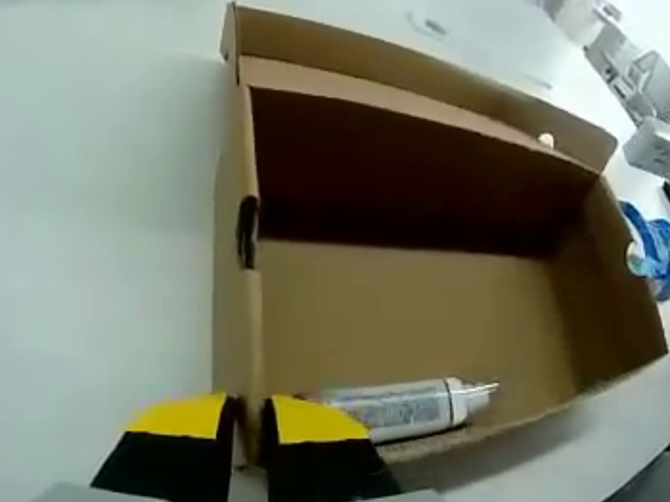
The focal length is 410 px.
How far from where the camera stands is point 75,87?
237 mm

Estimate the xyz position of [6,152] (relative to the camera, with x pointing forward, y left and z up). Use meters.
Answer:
(0.193, 0.211, 0.061)

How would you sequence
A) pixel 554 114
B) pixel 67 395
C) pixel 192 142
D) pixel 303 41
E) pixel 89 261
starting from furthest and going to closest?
1. pixel 554 114
2. pixel 303 41
3. pixel 192 142
4. pixel 89 261
5. pixel 67 395

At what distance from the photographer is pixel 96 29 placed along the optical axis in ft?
0.90

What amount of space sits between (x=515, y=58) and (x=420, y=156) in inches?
21.17

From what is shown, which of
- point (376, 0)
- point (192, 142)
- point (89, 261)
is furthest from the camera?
point (376, 0)

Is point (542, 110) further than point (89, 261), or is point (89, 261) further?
point (542, 110)

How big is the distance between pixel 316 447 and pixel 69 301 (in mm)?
161

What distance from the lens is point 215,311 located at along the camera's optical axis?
0.20 meters

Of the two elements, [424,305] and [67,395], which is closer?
[67,395]

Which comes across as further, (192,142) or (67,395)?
(192,142)

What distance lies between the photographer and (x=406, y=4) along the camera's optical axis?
0.53 metres

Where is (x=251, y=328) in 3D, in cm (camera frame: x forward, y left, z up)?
(11.2, 2.3, -2.2)

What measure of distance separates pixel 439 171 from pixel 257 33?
0.18 metres

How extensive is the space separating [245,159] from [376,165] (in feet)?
0.32

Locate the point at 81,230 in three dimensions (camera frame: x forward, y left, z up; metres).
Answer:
(0.194, 0.141, 0.009)

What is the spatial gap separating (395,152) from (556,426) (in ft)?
0.79

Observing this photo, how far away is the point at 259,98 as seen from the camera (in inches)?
6.57

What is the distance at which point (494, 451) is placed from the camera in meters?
0.23

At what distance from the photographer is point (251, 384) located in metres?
0.11

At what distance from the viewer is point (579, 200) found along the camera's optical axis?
0.30m

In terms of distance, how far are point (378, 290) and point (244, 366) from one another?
0.15m

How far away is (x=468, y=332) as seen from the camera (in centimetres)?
26.0
